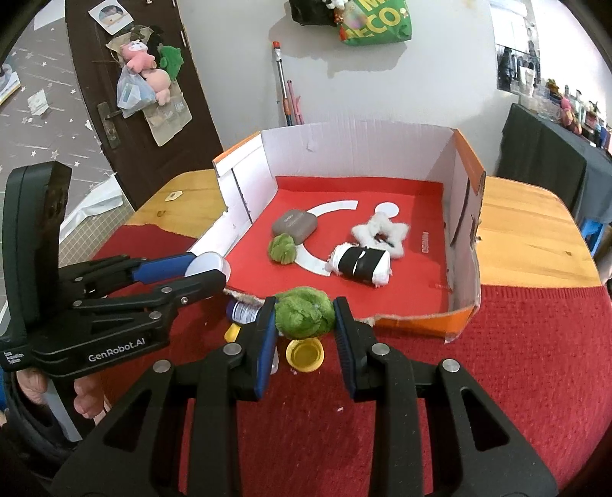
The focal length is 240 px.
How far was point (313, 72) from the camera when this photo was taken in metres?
1.007

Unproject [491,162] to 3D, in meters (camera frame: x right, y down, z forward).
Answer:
(1.062, -0.461, 0.959)

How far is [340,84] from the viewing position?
101.3cm

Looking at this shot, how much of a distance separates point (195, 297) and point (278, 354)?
0.093 meters

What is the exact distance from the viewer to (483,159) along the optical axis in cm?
97.3

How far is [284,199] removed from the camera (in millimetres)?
365

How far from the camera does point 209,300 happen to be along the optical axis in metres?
0.250

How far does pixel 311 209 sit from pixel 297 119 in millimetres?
1072

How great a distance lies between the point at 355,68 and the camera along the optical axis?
92.0 cm

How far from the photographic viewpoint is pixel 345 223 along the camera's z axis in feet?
0.970

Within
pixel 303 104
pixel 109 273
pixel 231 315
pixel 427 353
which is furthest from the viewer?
pixel 303 104

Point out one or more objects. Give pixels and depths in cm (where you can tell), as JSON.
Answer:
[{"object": "red cloth", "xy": [516, 363]}, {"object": "yellow cap", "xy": [305, 354], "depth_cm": 18.1}, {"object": "green yarn ball", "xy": [304, 312], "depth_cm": 10.4}]

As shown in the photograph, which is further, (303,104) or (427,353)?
(303,104)

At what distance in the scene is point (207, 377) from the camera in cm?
6.1

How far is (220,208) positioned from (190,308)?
0.213 meters

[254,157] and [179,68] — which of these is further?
[179,68]

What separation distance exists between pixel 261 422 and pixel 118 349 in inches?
5.04

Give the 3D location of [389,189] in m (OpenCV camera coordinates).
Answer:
(0.120, -0.078, 0.311)
